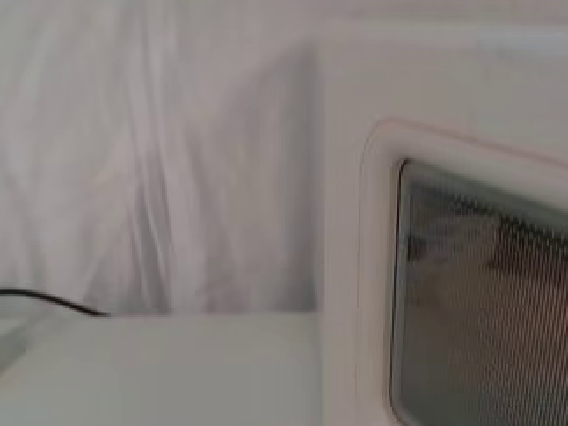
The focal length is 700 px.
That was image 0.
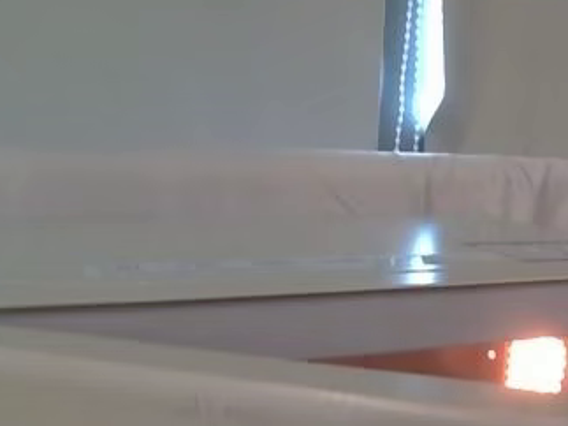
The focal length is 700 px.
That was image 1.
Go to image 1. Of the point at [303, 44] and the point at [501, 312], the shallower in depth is the point at [501, 312].
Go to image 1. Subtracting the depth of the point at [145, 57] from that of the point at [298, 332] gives -55 cm.
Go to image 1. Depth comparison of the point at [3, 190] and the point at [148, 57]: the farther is the point at [148, 57].
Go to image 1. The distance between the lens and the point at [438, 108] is 92 cm.
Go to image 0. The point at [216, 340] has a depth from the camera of 59 cm.
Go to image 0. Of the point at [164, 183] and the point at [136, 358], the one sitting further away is the point at [164, 183].
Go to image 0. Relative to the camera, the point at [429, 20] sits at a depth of 64 cm.
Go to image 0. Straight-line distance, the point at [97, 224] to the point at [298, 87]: 23 cm.
